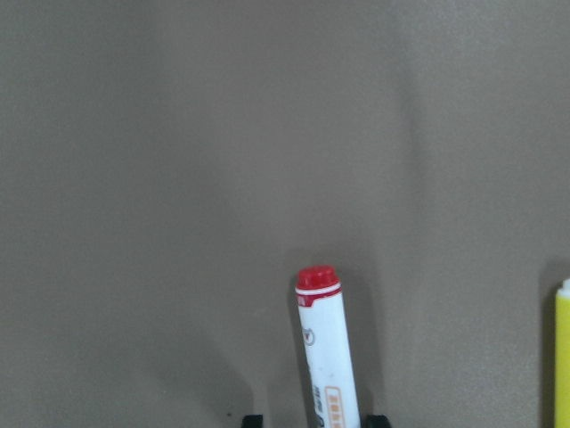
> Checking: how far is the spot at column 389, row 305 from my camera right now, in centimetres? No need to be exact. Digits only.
15
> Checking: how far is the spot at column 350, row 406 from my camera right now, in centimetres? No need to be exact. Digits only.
14
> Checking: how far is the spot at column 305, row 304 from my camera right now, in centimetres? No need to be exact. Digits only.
14
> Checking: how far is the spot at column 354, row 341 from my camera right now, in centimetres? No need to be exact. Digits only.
15
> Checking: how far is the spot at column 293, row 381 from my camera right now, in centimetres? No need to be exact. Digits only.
15
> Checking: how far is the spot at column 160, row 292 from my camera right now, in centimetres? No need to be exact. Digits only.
15
